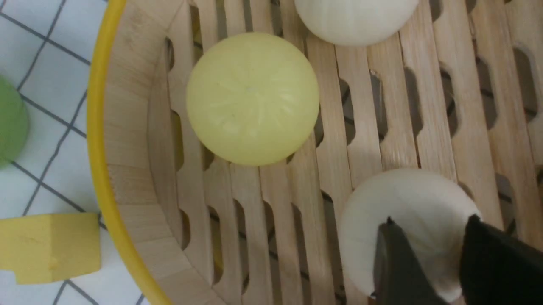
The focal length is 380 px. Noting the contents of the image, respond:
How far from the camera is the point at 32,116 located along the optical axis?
23.9 cm

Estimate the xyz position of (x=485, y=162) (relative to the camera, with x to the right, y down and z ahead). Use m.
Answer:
(0.083, 0.001, 0.156)

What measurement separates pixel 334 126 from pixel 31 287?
20.1cm

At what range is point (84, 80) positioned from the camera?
231 mm

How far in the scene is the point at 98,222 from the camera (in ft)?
0.707

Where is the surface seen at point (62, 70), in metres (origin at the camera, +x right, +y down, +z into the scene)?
(-0.132, -0.054, 0.235)

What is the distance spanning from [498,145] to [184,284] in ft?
0.470

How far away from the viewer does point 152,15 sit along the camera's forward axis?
184mm

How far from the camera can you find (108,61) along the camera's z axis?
0.169m

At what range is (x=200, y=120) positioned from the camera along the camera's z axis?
148 millimetres

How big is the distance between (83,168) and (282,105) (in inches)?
5.68

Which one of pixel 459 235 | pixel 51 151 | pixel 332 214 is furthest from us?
pixel 51 151

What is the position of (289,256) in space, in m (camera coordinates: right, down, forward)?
(0.005, 0.045, 0.177)

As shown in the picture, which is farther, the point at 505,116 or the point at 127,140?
the point at 127,140

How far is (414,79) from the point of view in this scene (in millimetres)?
168

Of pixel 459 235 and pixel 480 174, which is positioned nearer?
pixel 459 235

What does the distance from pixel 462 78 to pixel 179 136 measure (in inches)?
5.25

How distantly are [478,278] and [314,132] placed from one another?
0.302 feet

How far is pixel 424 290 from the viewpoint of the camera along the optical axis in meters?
0.078

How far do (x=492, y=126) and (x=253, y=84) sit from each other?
0.099m

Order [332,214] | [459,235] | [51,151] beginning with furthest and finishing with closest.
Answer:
1. [51,151]
2. [332,214]
3. [459,235]

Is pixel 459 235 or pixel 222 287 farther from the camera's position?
pixel 222 287

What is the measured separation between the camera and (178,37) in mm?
196
